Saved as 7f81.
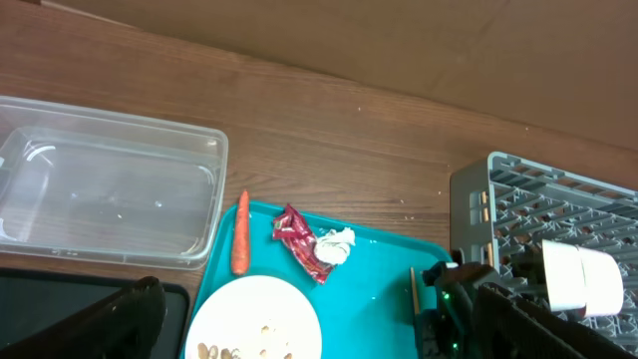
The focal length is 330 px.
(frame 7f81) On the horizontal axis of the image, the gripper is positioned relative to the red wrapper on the right.
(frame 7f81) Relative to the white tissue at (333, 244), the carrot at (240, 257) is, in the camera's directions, 13.9 cm to the left, 1.2 cm down and 3.6 cm back.
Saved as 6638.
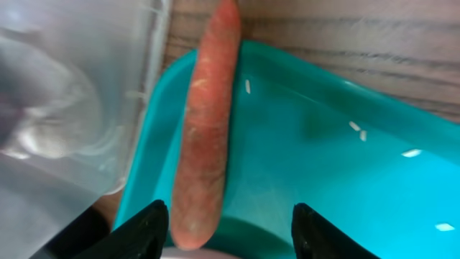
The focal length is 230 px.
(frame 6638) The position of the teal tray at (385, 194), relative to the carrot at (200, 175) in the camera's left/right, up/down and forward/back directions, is 9.9 cm to the right, 1.2 cm down and 0.8 cm forward.
